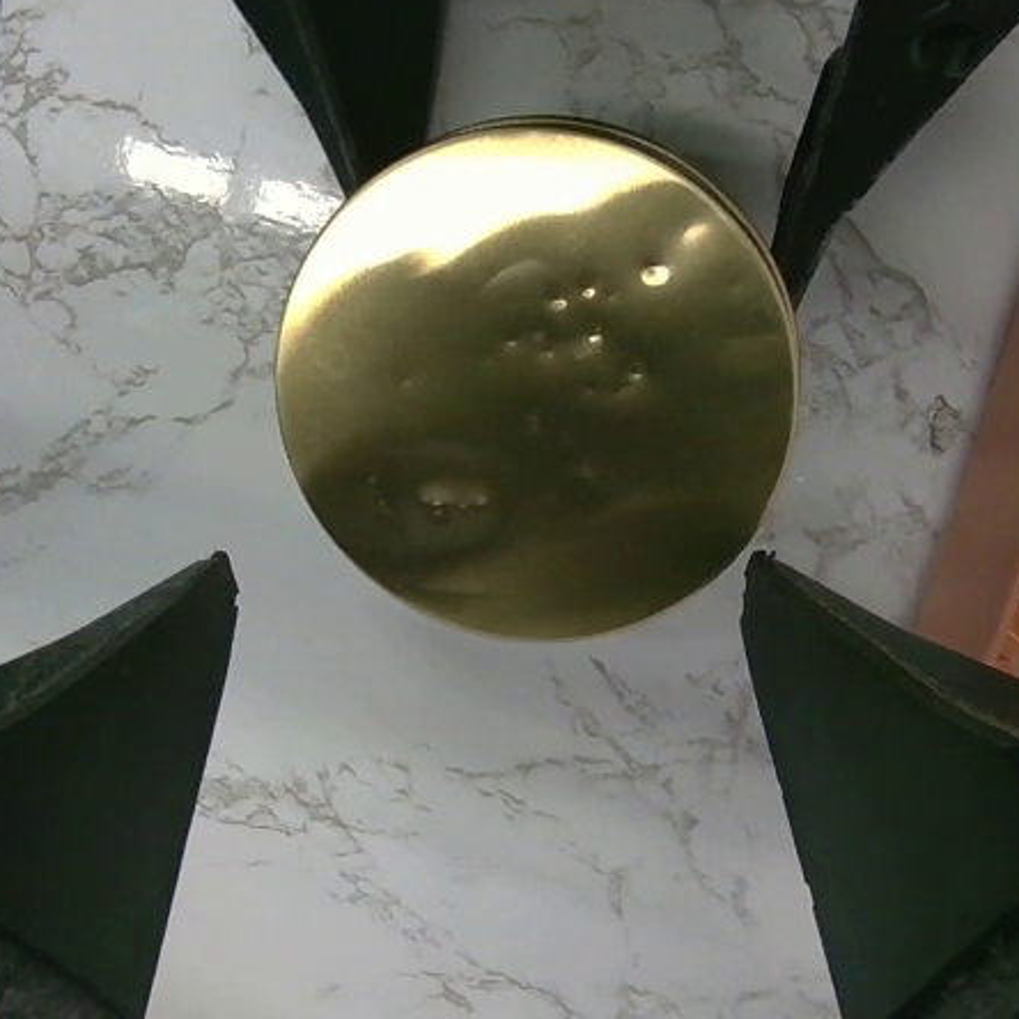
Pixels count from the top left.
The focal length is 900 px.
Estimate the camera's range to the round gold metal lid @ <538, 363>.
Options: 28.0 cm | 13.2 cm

13.2 cm

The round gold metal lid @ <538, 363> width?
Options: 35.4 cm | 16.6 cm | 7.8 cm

7.8 cm

